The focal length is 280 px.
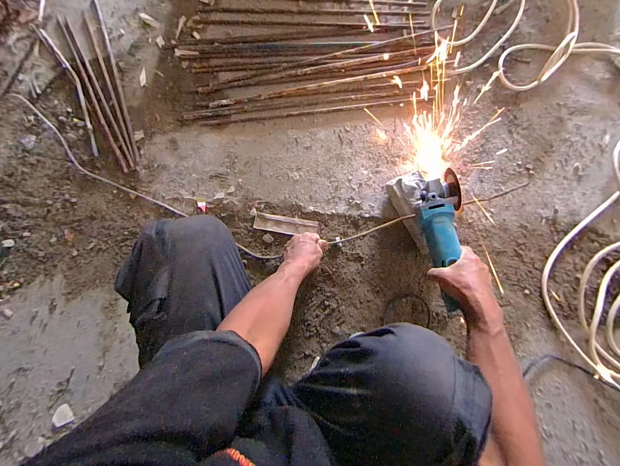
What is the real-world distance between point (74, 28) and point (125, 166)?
48.3 cm

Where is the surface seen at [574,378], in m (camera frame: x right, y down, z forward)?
(0.583, 0.321, 0.610)

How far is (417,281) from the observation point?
66.3cm

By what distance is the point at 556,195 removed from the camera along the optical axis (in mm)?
668

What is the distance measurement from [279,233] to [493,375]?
0.496m

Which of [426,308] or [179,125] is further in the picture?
[179,125]

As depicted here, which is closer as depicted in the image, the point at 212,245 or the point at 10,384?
the point at 212,245

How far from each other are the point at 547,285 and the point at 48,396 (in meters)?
1.225

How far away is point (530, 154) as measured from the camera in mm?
687

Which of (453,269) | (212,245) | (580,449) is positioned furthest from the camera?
(580,449)

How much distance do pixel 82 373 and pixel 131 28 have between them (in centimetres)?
96.1

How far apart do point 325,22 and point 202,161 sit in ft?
1.685

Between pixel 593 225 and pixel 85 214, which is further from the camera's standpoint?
pixel 85 214

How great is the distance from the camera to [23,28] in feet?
2.714

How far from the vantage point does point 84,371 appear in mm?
688

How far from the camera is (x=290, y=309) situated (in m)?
0.446

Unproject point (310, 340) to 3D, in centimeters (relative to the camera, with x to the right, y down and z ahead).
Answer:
(0.1, 25.5, 65.8)

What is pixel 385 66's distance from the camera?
28.32 inches

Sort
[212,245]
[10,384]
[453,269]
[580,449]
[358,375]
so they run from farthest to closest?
[10,384]
[580,449]
[453,269]
[212,245]
[358,375]

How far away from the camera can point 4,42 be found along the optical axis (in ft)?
2.723

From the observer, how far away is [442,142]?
694mm

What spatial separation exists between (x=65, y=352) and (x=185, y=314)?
1.872 feet

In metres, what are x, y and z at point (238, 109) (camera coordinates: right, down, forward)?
(-0.192, -0.333, 0.747)
